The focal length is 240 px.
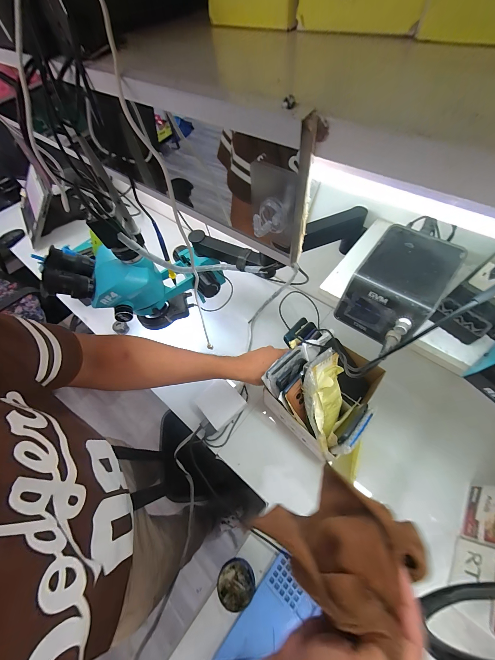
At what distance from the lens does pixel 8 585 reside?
0.500ft

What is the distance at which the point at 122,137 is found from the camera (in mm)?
292

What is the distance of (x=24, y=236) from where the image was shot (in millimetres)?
884

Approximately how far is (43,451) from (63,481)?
38mm

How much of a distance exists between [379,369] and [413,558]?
12.78 inches

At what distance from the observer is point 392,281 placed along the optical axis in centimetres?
27.1

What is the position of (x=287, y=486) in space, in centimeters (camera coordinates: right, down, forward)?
(7.9, 30.9, 48.0)

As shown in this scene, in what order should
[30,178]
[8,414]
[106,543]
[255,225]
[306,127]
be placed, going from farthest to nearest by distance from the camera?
[30,178]
[106,543]
[8,414]
[255,225]
[306,127]

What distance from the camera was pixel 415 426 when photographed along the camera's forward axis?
51.4cm

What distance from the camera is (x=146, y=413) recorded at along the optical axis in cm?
134.8

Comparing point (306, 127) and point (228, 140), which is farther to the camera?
point (228, 140)

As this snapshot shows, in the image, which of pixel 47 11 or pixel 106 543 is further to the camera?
pixel 106 543

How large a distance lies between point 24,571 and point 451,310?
480mm

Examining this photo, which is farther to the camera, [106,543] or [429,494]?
[429,494]

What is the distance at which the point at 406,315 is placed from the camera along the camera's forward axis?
271 mm

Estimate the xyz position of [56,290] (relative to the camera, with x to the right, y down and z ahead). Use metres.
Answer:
(-0.317, -0.066, 0.402)

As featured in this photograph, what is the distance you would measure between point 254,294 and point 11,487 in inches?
25.98

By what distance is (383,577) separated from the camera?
0.694ft

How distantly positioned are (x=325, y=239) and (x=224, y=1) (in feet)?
0.977

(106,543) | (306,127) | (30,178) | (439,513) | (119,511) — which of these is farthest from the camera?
(30,178)

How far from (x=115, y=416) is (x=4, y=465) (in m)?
1.293

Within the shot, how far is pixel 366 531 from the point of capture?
236 millimetres

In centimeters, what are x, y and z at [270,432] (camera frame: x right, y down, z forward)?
(5.1, 22.8, 53.9)
